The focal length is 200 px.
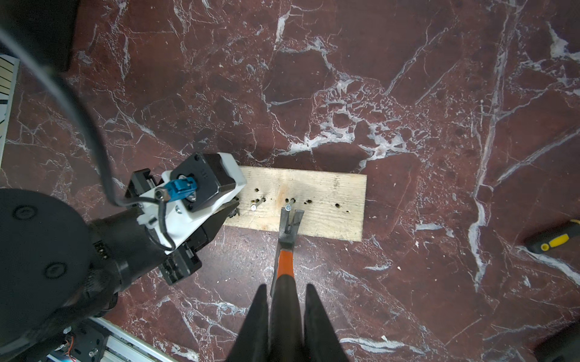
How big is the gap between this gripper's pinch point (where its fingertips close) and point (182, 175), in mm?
129

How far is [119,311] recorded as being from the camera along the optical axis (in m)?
0.373

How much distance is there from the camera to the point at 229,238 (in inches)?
12.92

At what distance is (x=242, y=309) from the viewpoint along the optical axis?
33.2 centimetres

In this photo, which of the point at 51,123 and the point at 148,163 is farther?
the point at 51,123

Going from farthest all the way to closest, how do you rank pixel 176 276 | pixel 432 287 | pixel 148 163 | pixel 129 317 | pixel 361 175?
pixel 129 317, pixel 148 163, pixel 432 287, pixel 361 175, pixel 176 276

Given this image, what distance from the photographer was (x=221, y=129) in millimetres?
320

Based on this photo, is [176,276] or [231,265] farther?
[231,265]

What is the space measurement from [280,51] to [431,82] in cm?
21.0

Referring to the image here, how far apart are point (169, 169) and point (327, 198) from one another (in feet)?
0.856

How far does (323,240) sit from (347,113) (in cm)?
17.6

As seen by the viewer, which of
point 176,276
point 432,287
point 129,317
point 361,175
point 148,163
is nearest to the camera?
point 176,276

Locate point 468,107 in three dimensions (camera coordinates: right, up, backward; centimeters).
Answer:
(23.9, 8.6, -26.4)

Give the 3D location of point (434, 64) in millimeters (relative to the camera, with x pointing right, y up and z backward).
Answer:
(197, 139, -267)

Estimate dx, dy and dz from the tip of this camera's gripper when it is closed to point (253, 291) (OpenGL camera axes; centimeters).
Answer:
(-5.1, -11.9, -23.1)

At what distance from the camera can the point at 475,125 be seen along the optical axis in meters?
0.263

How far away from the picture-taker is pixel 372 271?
295 millimetres

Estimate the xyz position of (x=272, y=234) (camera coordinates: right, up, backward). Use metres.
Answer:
(-0.020, -0.082, -0.316)

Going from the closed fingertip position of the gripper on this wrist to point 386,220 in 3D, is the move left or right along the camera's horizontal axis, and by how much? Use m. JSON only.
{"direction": "right", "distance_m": 0.143}

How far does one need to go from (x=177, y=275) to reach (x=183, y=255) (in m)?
0.029

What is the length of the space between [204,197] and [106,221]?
8.0 centimetres

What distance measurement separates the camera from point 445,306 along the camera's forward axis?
0.925ft

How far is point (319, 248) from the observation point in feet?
1.003

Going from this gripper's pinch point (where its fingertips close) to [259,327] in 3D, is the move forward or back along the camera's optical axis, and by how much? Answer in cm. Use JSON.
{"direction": "back", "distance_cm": 3.4}

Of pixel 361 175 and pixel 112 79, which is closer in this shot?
pixel 361 175

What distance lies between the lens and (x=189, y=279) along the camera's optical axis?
1.133 ft

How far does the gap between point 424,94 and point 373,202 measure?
0.492ft
